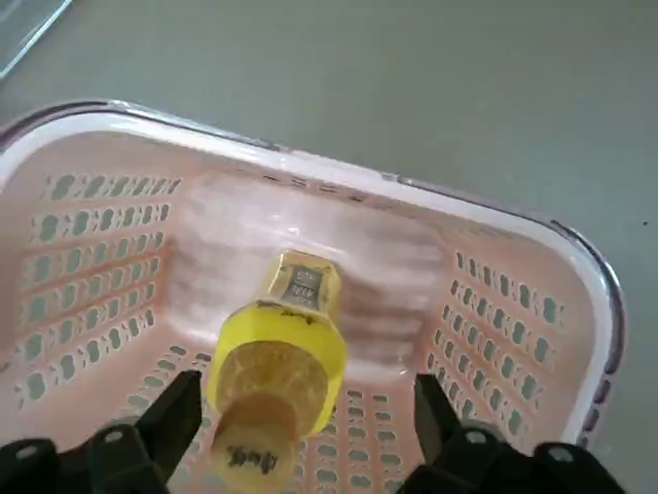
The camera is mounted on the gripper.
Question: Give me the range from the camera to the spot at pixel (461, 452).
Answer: About 9.3 centimeters.

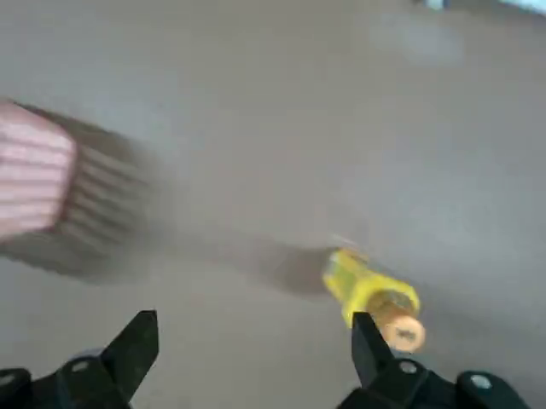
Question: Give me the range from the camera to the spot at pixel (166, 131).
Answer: About 47.6 centimeters.

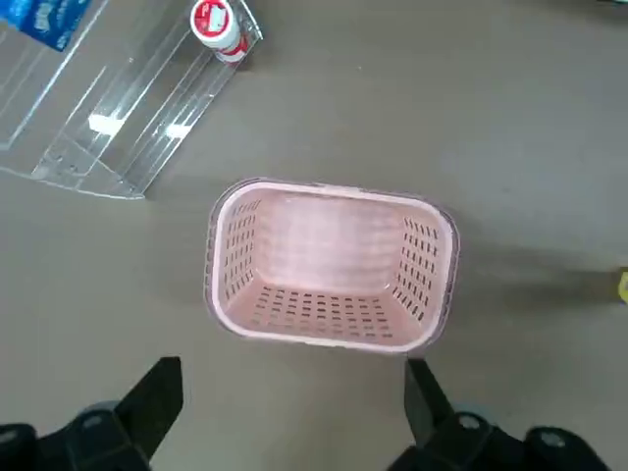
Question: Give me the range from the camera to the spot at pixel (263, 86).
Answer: About 58.9 centimeters.

